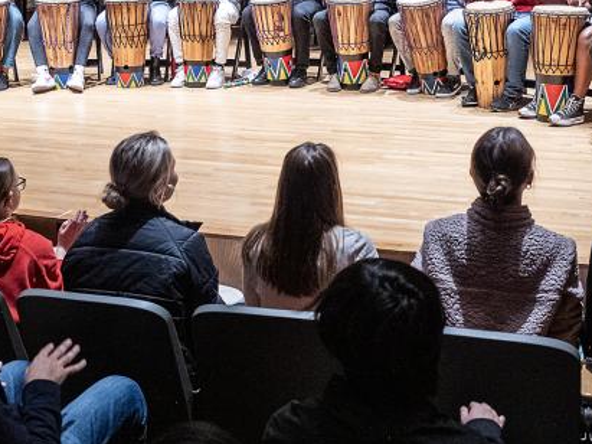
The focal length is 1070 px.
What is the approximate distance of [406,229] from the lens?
150 inches

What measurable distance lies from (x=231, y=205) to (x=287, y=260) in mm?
1623

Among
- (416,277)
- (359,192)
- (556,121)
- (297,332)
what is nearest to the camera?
(416,277)

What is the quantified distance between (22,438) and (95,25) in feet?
19.0

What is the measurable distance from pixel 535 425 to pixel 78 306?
936mm

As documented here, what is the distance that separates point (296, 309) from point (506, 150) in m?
0.62

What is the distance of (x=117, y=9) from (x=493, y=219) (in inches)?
190

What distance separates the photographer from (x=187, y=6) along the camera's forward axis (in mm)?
6814

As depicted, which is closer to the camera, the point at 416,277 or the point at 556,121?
the point at 416,277

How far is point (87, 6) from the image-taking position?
726 cm

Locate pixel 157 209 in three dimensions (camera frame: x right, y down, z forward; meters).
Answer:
(-0.35, -0.03, 2.72)

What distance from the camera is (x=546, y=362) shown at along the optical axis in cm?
194

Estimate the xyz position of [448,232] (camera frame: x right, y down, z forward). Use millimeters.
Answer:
(366, 24, 2587)

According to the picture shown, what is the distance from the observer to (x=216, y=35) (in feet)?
23.3

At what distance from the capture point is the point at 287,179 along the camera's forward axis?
2.55 meters

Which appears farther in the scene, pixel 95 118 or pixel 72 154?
pixel 95 118

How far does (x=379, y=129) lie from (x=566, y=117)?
101 centimetres

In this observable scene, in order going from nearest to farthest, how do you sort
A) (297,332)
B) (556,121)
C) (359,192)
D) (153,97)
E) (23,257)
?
(297,332), (23,257), (359,192), (556,121), (153,97)

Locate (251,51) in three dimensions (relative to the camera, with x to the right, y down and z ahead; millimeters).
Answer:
(-317, -1212, 7499)

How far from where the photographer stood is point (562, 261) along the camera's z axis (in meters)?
2.50

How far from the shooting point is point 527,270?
2.51 metres

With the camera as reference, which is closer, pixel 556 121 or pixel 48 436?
pixel 48 436

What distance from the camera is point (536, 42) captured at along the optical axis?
568 centimetres
